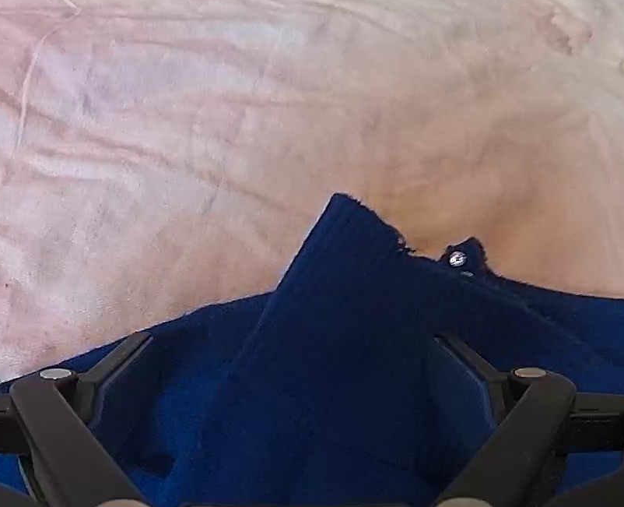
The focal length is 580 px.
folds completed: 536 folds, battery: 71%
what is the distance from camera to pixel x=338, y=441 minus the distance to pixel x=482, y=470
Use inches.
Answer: ~3.1 inches
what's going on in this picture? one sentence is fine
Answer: a dark blue knitted garment with a small shiny stud lies on a pale pinkish cloth, with two black gripper fingers reaching in from the bottom.
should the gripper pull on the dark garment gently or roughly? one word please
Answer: gently
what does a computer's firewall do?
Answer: blocks unwanted network traffic
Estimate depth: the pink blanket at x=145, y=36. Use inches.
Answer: ~9.3 inches
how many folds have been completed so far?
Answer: 536 folds have been completed.
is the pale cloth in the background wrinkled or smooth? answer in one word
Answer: wrinkled
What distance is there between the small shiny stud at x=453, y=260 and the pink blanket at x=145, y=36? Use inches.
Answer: ~6.4 inches
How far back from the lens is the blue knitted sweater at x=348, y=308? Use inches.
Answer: ~6.4 inches
